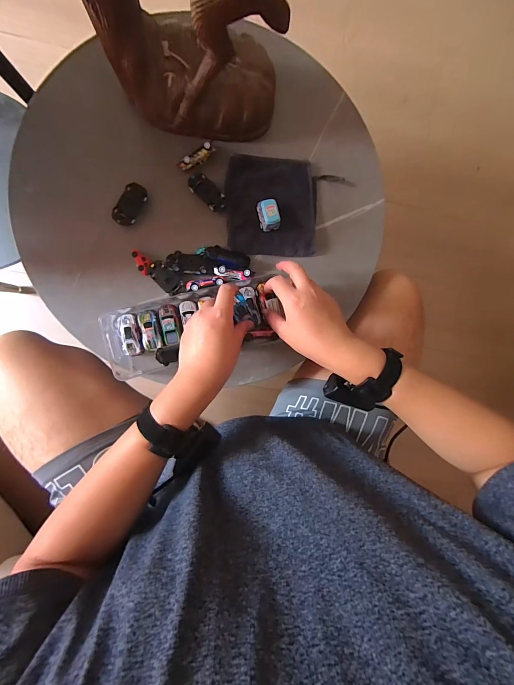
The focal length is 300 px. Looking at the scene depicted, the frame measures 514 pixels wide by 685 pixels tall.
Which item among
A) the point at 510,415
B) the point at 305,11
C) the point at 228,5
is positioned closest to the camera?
the point at 228,5

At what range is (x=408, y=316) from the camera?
1.732 feet

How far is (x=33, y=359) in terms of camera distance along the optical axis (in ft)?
1.55

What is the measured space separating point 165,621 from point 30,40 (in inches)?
53.01

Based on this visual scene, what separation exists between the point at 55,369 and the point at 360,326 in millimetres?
513

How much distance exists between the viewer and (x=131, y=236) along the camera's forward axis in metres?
0.49

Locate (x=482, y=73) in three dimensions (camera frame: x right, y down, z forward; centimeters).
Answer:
(66.9, -80.0, 89.1)

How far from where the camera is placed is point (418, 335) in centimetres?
54.1

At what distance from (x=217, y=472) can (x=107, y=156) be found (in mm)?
500

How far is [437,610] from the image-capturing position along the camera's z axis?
200 millimetres

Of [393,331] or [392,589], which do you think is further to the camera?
[393,331]

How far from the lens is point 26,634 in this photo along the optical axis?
23.2 centimetres

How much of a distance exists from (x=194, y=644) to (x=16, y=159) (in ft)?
2.04

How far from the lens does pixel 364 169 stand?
50.1cm

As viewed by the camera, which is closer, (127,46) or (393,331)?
(127,46)

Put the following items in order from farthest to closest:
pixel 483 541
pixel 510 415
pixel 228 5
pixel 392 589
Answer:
pixel 510 415
pixel 228 5
pixel 483 541
pixel 392 589

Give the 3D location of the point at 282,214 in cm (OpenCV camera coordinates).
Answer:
(4.1, -20.7, 48.4)

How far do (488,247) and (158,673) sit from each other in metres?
1.77

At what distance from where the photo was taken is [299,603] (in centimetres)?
22.0

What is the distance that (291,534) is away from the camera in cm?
27.8

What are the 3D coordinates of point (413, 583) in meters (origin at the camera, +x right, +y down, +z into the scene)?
(0.113, 0.174, 0.216)

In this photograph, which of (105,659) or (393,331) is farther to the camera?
(393,331)

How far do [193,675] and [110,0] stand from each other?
0.58m
